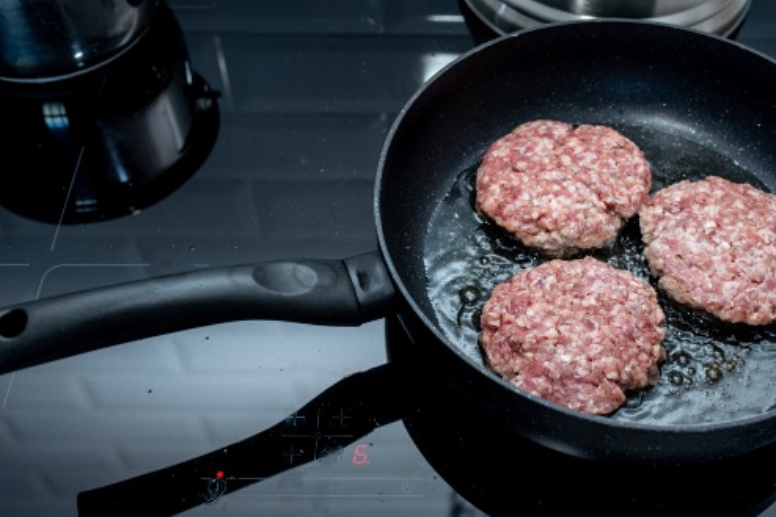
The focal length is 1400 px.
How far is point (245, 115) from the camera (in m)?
0.833
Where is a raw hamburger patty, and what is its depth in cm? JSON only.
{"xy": [574, 333], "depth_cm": 70.4}
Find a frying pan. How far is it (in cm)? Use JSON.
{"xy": [450, 139], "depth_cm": 81.4}
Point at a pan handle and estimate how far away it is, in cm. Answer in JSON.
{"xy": [175, 308], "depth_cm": 64.0}
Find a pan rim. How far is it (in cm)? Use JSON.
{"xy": [662, 428], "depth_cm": 62.5}
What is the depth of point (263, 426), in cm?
70.3
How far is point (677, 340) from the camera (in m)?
0.733
